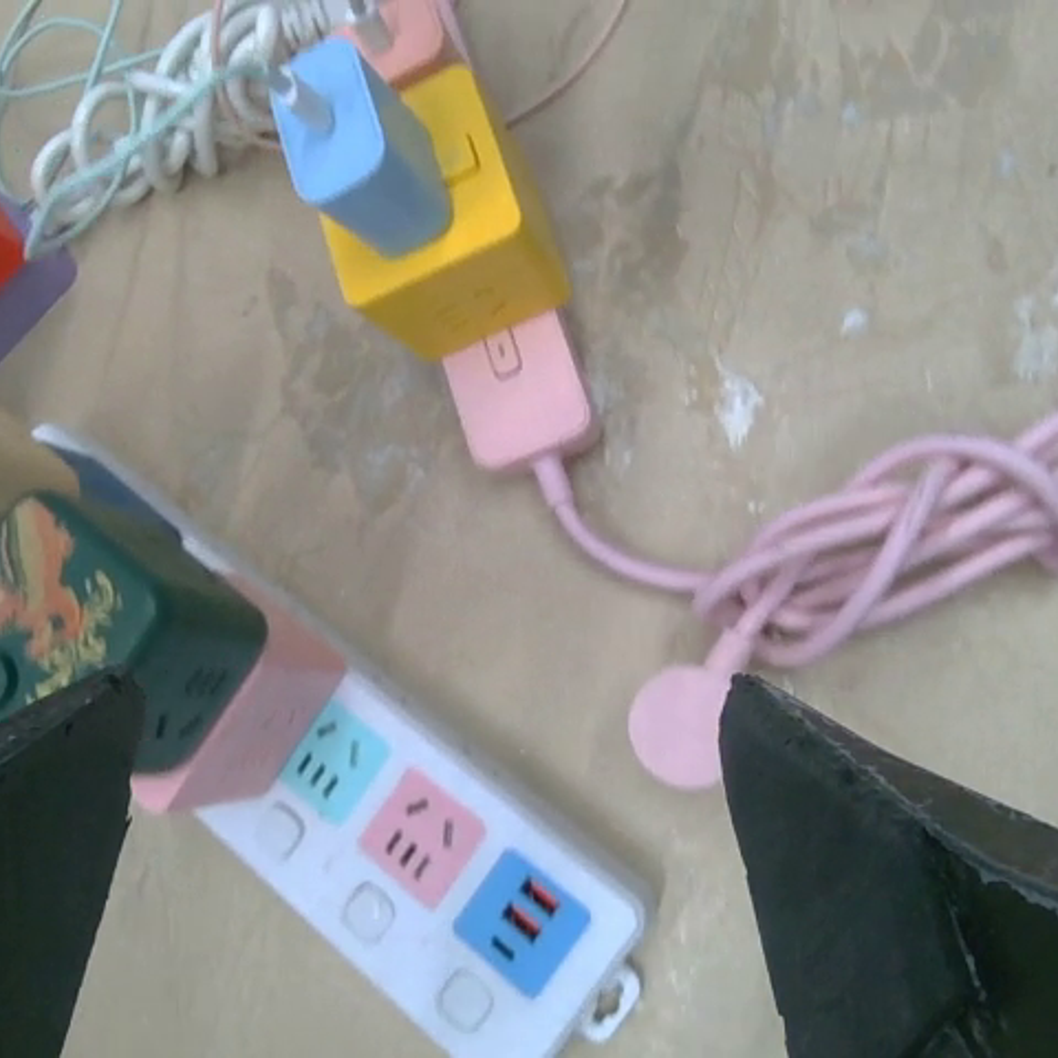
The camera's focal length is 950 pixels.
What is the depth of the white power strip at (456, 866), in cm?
31.5
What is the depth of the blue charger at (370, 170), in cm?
25.1
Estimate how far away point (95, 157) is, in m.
0.417
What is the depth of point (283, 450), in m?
0.381
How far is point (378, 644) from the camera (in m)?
0.357
